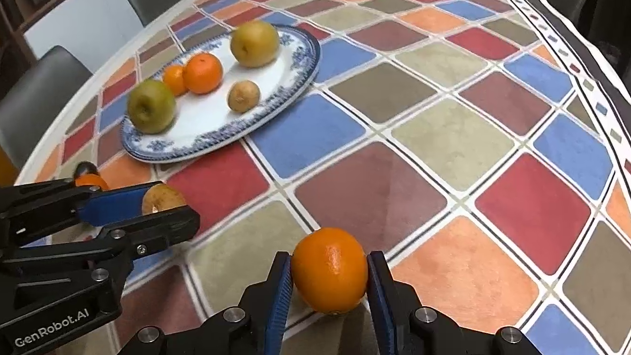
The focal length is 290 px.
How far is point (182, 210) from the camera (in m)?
0.13
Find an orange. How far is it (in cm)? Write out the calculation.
Location: (328, 264)
Edge pixels: (291, 270), (367, 270)
Size in pixels = 367 - 291 = 76 px
Physical size ≈ 2.9 cm
Depth = focal length × physical size / size in pixels = 290 × 2.9 / 76 = 11.1 cm
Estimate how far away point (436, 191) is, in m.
0.16
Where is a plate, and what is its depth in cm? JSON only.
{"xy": [204, 125], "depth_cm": 22.9}
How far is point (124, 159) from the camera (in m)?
0.23
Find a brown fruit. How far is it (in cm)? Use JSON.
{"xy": [244, 95], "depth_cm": 21.2}
